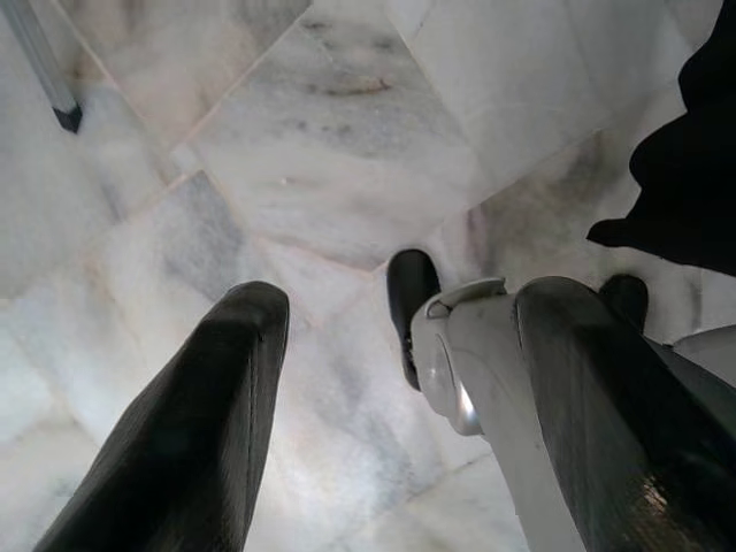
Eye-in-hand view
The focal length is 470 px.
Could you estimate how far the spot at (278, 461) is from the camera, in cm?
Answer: From the viewpoint of this photo, the spot at (278, 461) is 65.3 cm away.
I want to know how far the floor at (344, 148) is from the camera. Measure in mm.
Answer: The distance between the lens and the floor at (344, 148) is 619 mm.
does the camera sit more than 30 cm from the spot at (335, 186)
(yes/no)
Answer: Yes
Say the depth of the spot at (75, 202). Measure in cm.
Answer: From where the picture was taken, the spot at (75, 202) is about 62.1 cm away.
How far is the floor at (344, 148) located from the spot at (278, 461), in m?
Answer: As the crow flies, the floor at (344, 148) to the spot at (278, 461) is 0.439 m.
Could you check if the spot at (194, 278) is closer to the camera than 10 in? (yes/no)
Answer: No
